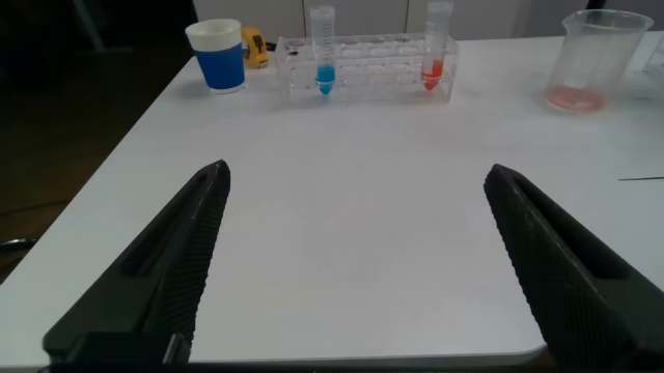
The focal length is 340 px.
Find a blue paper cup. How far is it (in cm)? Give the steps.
Pixel: (215, 37)
Opposite edges: (212, 20), (218, 92)
Size in pixels = √((218 − 212)² + (92 − 20)²) = 72 px
Physical size ≈ 10.6 cm
Depth = focal length × physical size ÷ size in pixels = 340 × 10.6 ÷ 72 = 50.1 cm
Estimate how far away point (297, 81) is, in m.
0.465
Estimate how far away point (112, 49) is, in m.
2.867
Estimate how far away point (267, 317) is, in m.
0.239
